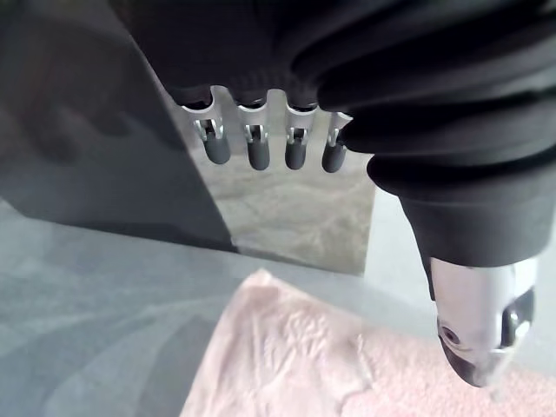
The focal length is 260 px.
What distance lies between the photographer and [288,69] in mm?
67

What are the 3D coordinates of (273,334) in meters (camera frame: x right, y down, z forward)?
(-0.011, 0.094, 0.209)

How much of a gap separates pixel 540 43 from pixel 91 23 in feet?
0.62

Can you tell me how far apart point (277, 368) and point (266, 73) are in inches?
7.67

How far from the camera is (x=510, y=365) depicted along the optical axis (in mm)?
189

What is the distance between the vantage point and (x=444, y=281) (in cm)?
7.5

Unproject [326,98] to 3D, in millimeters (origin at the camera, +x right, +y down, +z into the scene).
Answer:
(10, -29, 65)

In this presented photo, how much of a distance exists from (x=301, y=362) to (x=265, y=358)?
0.091ft

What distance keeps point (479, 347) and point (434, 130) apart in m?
0.07

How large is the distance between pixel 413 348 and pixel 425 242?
0.17 m

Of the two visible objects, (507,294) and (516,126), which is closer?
(516,126)

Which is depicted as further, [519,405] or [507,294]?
[519,405]

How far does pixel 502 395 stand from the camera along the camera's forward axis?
178 mm

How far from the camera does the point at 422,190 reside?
0.191 ft

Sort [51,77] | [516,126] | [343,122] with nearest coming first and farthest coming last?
1. [516,126]
2. [343,122]
3. [51,77]

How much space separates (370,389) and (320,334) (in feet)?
0.16

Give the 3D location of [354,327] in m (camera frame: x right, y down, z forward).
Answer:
(0.057, 0.092, 0.216)

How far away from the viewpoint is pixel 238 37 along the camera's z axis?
6.3 cm

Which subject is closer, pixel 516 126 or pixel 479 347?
pixel 516 126

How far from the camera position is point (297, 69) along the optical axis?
65 millimetres

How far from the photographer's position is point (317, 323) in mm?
217

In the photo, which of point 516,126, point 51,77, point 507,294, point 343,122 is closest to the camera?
point 516,126

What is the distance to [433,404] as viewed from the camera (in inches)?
7.06
